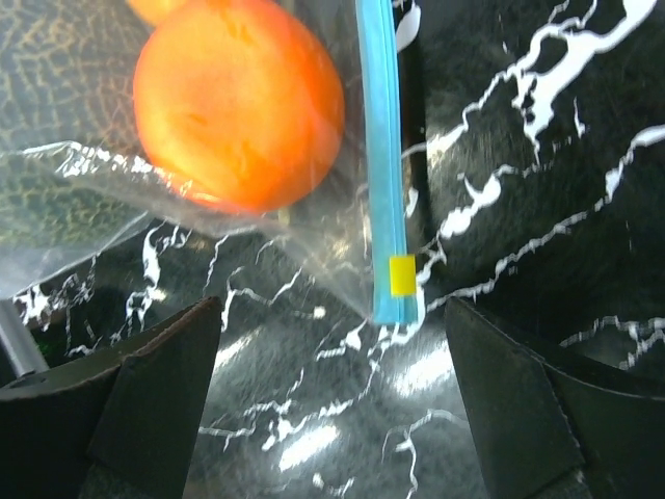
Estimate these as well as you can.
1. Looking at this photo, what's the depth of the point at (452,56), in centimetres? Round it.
15 centimetres.
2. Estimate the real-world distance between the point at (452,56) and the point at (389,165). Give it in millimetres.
49 millimetres.
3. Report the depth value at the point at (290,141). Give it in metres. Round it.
0.13 metres.
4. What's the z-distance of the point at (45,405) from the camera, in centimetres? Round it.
6 centimetres.
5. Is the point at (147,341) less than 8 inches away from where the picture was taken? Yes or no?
Yes.
